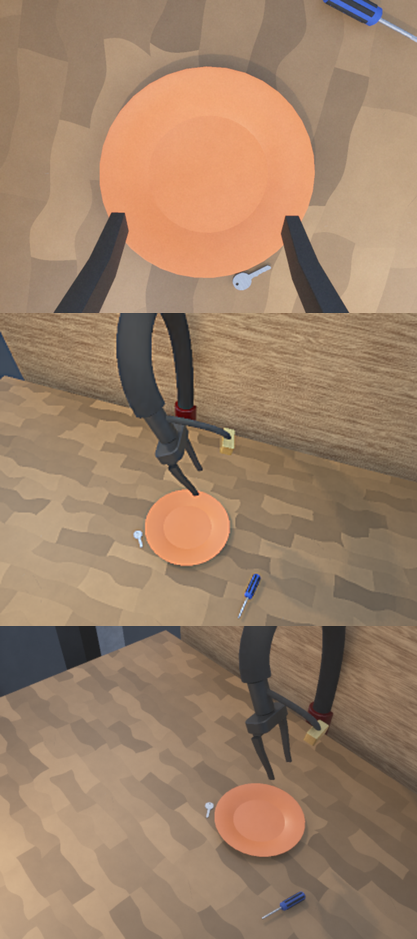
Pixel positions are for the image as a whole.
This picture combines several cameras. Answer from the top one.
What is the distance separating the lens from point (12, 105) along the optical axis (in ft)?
1.038

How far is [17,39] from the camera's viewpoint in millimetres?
306

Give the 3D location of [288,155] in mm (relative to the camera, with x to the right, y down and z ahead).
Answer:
(93, 0, 337)

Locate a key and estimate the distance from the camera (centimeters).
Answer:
(247, 278), 36.7 centimeters

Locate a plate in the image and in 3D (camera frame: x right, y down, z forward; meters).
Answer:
(207, 171), at (-0.002, 0.017, 0.340)

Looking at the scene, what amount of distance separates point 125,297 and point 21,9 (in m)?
0.349

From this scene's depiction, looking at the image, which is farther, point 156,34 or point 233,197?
point 233,197

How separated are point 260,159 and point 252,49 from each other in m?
0.127

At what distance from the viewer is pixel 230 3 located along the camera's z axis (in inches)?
12.45

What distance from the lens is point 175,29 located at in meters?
0.316

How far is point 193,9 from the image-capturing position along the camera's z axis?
31.4 centimetres

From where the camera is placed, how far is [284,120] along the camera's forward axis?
1.075ft

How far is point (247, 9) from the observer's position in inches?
12.54

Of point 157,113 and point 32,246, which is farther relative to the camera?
point 32,246

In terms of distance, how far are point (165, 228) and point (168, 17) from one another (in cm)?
23.9

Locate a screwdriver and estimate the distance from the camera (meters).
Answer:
[366,13], 0.311 meters

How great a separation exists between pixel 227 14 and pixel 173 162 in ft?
0.577

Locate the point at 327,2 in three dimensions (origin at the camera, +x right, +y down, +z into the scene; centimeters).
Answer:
(12.9, -16.7, 31.2)

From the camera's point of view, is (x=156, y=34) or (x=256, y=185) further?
(x=256, y=185)

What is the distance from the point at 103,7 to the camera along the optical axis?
0.307 metres
